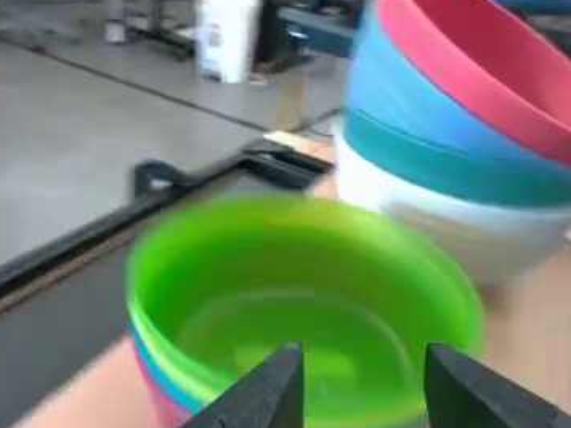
How far should the fingers shift up or down, in the wrist frame, to be in line with the blue bowl at pixel [419, 111]? I need it in centimeters. -> Up by 4.5 cm.
From this vantage point, how far off is the blue bowl at pixel [419, 111]? I need it in centimeters. -> 21.9 cm.
Relative to my fingertips, how far to the side is the blue bowl at pixel [419, 111]? I need it in centimeters. -> Right by 3.2 cm.
